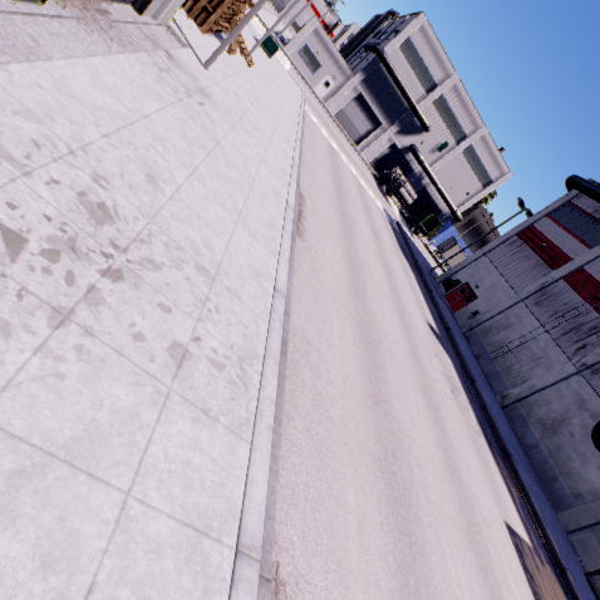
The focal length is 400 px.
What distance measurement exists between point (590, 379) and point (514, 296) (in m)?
9.43

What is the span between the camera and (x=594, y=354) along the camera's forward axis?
2346 centimetres

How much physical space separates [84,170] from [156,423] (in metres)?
3.60

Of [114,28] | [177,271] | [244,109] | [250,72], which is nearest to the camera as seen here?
[177,271]

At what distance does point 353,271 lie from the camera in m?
15.4

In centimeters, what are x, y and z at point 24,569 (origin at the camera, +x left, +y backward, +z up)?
(177, -253, -173)

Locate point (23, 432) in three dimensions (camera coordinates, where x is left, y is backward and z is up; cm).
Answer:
(207, -301, -100)

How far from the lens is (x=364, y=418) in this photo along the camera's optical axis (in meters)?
8.56

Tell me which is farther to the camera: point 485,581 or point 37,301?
point 485,581

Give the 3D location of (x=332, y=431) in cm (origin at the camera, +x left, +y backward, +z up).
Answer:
(-58, -715, -239)

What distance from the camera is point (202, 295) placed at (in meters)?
5.94

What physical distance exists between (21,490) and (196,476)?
61.4 inches

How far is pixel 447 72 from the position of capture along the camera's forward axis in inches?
2062

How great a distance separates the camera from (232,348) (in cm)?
576

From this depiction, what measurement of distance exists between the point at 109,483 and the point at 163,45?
499 inches

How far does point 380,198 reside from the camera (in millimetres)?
44673

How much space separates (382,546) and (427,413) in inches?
267

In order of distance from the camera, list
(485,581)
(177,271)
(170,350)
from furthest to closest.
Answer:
(485,581) → (177,271) → (170,350)

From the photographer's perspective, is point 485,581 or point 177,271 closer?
point 177,271

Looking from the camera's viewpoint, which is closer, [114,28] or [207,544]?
[207,544]

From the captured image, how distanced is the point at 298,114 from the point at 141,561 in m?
27.0

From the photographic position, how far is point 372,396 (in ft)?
31.7

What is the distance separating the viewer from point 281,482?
5.31 metres
